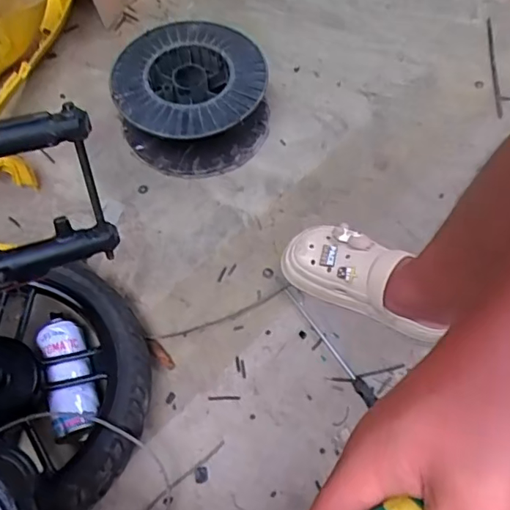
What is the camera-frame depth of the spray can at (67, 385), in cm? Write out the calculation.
Opposite edges: (55, 314), (80, 440)
True span across the line of sight ≈ 17.9 cm
Apparent span = sqrt((80 - 55)^2 + (440 - 314)^2) = 128 px
Focal length ≈ 520 px
Depth = focal length * true span / apparent span = 520 * 17.9 / 128 = 72.7 cm
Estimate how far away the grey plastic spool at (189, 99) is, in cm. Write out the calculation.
Opposite edges: (109, 86), (267, 86)
True span across the line of sight ≈ 28.5 cm
Apparent span = 267 - 109 = 158 px
Depth = focal length * true span / apparent span = 520 * 28.5 / 158 = 93.8 cm
